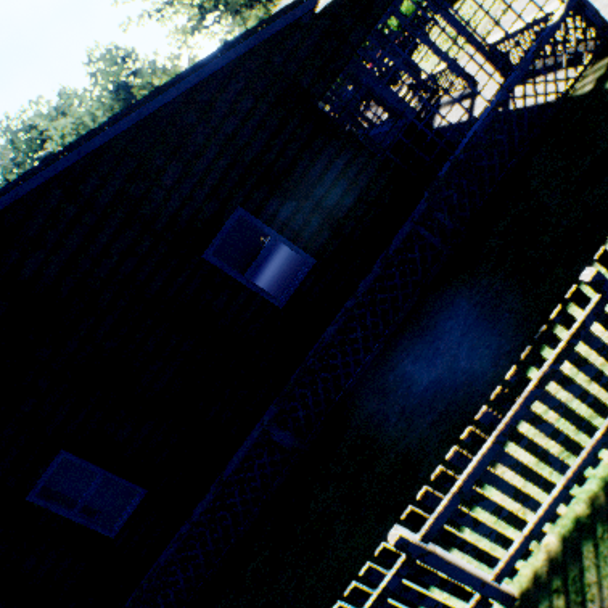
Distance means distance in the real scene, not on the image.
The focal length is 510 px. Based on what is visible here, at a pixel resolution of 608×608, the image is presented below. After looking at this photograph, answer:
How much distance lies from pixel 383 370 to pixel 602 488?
498 cm

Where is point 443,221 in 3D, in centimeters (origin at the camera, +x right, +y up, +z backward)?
(255, 152, -897)

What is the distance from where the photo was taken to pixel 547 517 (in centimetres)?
416

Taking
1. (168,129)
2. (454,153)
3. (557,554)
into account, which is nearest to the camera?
(557,554)

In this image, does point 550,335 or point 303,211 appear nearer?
point 550,335

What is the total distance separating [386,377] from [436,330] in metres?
1.24

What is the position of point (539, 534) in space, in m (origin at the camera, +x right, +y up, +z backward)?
(2.01, -1.94, -4.24)

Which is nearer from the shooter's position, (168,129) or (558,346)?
(558,346)

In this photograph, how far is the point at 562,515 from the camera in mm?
4289

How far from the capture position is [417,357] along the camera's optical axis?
8116 millimetres

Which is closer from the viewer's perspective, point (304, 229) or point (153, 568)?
point (304, 229)

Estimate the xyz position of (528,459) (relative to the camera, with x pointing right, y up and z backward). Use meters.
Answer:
(2.25, -1.53, -4.96)

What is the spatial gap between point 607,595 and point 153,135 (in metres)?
8.00

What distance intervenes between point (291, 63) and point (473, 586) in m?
7.04

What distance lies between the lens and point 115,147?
324 inches

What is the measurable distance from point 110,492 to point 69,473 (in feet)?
3.47

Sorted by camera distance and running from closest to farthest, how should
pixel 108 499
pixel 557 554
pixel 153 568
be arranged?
pixel 557 554 < pixel 153 568 < pixel 108 499

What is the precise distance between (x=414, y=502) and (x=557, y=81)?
7.60 meters

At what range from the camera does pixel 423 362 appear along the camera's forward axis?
7.85 metres

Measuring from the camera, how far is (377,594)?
4.16m

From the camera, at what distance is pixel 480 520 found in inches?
163

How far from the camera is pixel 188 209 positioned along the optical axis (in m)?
8.56

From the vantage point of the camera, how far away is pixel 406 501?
6.35 metres
